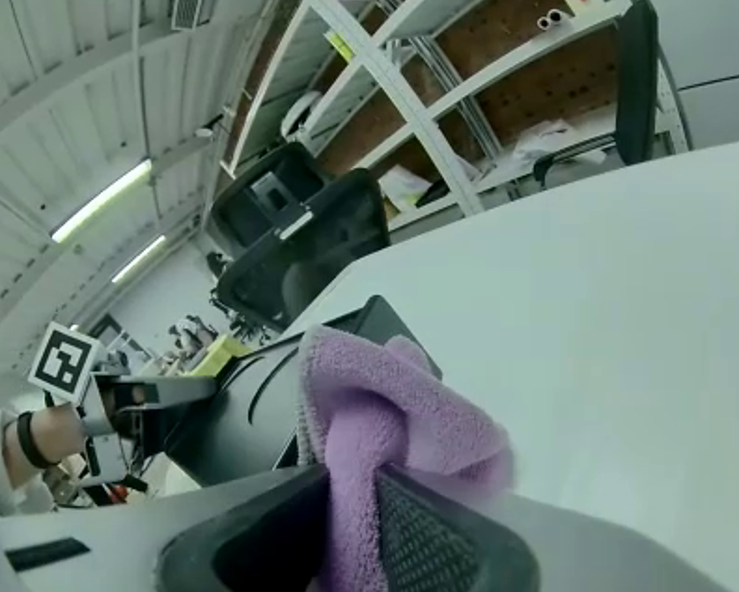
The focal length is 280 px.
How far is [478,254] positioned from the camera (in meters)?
0.339

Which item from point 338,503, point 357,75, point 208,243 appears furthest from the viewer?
point 208,243

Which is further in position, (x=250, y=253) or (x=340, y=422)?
(x=250, y=253)

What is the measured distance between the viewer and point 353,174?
71.9cm

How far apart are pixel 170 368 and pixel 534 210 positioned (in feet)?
14.122

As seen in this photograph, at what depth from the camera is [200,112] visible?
9.642ft

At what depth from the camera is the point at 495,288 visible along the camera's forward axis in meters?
0.267

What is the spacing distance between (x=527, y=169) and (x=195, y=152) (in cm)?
400.3

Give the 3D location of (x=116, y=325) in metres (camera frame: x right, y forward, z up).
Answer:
(-4.845, 4.241, -0.460)

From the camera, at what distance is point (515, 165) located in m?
1.179

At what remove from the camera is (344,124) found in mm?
2274

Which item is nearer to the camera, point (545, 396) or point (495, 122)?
point (545, 396)

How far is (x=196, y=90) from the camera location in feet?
8.218

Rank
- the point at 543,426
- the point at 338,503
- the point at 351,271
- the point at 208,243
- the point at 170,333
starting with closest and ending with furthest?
the point at 338,503 < the point at 543,426 < the point at 351,271 < the point at 170,333 < the point at 208,243

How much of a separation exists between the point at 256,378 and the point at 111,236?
203.21 inches

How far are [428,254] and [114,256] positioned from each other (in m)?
5.828

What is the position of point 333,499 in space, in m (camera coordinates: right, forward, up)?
(-0.013, 0.089, -0.076)

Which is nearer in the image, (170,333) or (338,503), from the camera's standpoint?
(338,503)

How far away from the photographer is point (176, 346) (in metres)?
4.581

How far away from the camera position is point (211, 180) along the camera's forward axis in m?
4.278

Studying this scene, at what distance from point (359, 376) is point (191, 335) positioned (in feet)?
17.856

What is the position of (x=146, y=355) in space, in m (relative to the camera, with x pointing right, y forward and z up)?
(-4.264, 4.410, -1.059)

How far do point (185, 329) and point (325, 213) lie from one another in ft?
16.375
